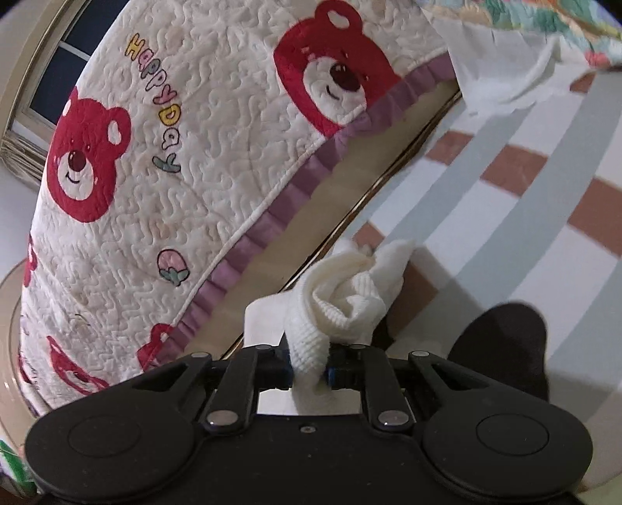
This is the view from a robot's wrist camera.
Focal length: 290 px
The point at (x=393, y=187) vs the point at (x=415, y=299): how much deeper into the scene is the first? (in centimetres)
Answer:
13.7 cm
Give me the depth of the bed at (x=505, y=218). (in centimetres)
Answer:
24.3 cm
What's the 3D distance the point at (x=393, y=187) to the bed at (x=505, y=218)? (in centimetres)
Answer:
21.4 cm
What depth would a depth sensor at the camera report for the point at (x=120, y=102)? (in centimetres)
Answer:
34.0 cm
Depth of the point at (x=307, y=76) from the viewer? (in centimetres)
Answer:
33.5 cm
For the log: distance between the point at (x=307, y=76) and the point at (x=120, y=102)? (in centimetres)
Answer:
29.9 cm
